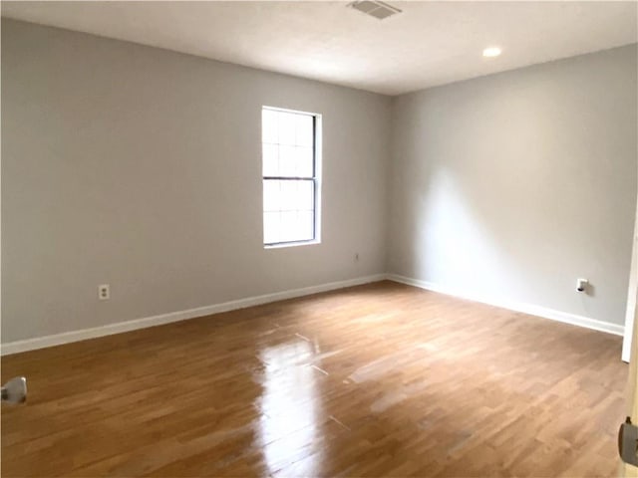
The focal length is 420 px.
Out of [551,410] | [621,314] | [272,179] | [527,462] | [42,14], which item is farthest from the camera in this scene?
[272,179]

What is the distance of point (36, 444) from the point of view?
6.80 feet

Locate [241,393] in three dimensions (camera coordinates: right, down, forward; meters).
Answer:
(-0.48, 0.97, 2.60)

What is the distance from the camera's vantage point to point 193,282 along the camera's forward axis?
408 cm

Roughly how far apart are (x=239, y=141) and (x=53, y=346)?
96.0 inches

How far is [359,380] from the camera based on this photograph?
109 inches

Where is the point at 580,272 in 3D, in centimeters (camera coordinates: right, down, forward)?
(245, 31, 391)

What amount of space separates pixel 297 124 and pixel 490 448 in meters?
3.83

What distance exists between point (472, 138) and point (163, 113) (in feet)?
10.7

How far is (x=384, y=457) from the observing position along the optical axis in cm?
199

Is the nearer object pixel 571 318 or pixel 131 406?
pixel 131 406

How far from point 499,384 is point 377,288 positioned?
8.64ft

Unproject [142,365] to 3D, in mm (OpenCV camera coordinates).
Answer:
(-1273, 914, 3000)

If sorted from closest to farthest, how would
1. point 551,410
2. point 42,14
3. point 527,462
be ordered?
point 527,462 < point 551,410 < point 42,14

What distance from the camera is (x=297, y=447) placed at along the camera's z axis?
2.07m

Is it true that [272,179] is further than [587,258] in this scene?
Yes

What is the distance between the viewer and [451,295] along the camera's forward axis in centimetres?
498

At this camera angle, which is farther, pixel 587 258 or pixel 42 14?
pixel 587 258

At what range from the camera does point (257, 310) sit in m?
4.35

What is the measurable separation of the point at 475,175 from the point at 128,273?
3.73 m

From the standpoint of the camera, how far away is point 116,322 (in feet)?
12.0

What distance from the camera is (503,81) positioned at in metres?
4.34

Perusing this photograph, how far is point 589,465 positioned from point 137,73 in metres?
4.09
